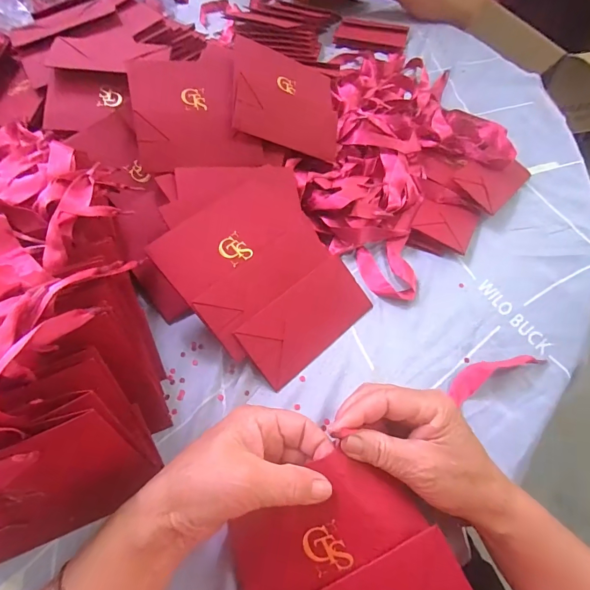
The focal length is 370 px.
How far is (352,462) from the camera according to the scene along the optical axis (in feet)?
0.797

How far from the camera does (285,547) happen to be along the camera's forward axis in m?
0.241

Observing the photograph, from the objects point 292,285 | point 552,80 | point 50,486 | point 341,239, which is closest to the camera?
point 50,486

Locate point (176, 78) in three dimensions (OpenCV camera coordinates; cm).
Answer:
(-14.4, -26.4, 45.0)

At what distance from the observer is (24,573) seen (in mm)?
269

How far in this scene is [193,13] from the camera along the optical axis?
0.862m

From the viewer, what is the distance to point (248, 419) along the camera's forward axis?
0.242m

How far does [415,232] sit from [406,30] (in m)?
0.627

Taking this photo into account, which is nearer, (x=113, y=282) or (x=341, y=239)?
(x=113, y=282)

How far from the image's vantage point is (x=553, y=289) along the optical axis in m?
0.413

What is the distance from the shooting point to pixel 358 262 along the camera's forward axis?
429mm

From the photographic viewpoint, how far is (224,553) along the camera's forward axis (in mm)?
269

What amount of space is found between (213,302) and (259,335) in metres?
0.052

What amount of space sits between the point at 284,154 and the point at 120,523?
1.336ft

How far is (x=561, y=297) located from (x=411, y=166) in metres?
0.236

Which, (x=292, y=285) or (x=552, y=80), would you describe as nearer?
(x=292, y=285)

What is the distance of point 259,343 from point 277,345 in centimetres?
1.7

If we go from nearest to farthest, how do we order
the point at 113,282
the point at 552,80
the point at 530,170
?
the point at 113,282
the point at 530,170
the point at 552,80

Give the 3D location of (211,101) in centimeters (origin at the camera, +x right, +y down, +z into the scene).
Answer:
(-10.1, -23.4, 44.6)

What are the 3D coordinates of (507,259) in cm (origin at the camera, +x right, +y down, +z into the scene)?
(25.5, -4.3, 44.3)

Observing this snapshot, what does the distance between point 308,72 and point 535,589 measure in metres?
0.586

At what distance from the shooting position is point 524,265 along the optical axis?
437 millimetres

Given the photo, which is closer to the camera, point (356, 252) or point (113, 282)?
point (113, 282)
